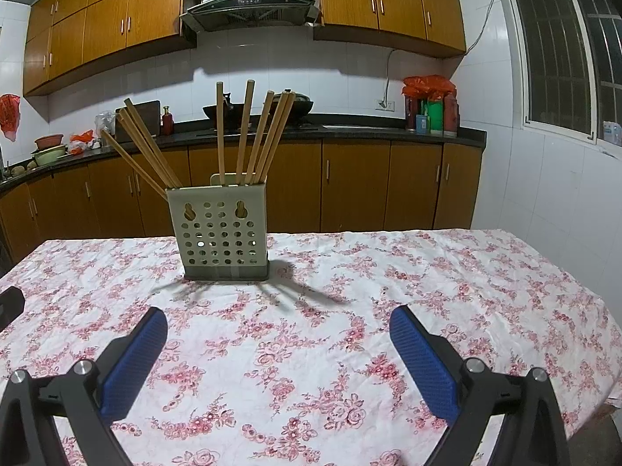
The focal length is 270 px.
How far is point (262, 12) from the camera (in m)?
1.326
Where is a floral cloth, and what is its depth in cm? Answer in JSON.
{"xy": [284, 376], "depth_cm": 23.6}
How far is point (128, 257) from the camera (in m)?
0.455
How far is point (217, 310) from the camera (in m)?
0.329
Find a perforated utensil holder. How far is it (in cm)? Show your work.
Location: (223, 243)
Edge pixels: (215, 174), (219, 279)
Apparent span = √((219 − 215)² + (279 − 174)²) = 105 px
Physical span ≈ 15.6 cm
Depth = focal length × physical span ÷ apparent span = 270 × 15.6 ÷ 105 = 40.1 cm
